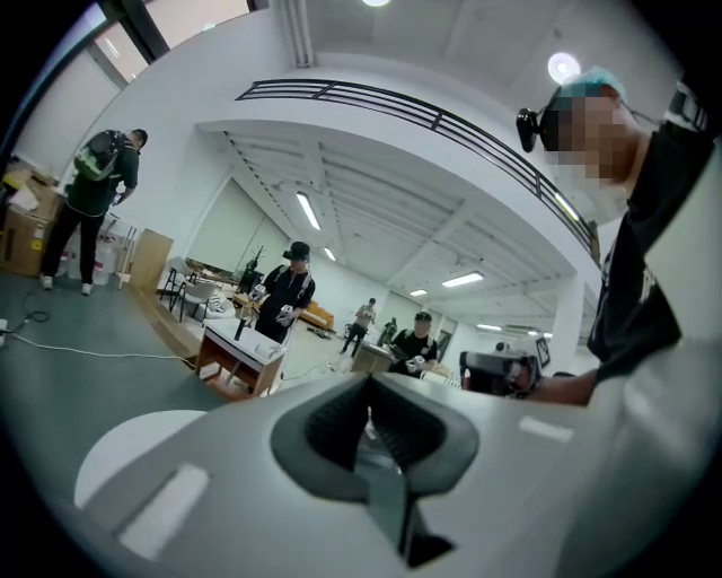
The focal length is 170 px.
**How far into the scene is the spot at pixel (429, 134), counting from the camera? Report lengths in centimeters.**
121.6

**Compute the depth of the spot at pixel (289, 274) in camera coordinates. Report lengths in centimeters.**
158.0

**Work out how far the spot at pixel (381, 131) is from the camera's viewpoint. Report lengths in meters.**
1.176

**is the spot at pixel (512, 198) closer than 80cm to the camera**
Nope

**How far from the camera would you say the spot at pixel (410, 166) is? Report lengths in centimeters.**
129.8

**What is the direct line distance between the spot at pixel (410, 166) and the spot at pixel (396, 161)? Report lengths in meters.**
0.129

